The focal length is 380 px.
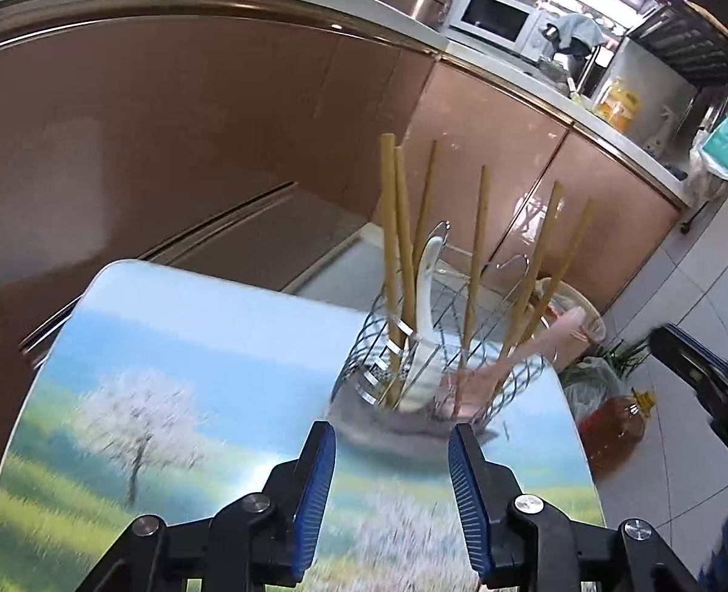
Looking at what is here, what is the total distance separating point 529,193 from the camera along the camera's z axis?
1055mm

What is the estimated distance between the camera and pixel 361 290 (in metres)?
1.205

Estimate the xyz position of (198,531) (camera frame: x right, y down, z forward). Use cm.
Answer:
(-3.8, 5.1, 6.6)

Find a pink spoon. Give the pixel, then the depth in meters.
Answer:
(530, 345), 0.265 meters

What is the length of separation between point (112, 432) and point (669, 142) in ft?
5.847

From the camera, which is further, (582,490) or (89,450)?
(582,490)

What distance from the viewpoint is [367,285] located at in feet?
4.042

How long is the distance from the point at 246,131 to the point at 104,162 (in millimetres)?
235

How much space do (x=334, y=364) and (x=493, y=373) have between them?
15.5 centimetres

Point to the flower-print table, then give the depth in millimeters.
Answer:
[153,406], 264 millimeters

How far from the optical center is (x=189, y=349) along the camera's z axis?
1.038 ft

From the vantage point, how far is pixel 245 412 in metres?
0.291

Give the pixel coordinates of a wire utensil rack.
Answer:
(445, 370)

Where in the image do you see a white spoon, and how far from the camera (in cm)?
(425, 315), 25.6 cm

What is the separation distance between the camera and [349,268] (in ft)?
4.156

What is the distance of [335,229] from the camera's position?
109.6 cm

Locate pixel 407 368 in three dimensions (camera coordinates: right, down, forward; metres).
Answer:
(0.030, 0.050, 0.256)

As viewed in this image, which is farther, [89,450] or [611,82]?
[611,82]

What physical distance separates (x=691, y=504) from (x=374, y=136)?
1173 mm

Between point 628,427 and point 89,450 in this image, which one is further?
point 628,427

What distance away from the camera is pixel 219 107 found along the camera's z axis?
1.347 feet
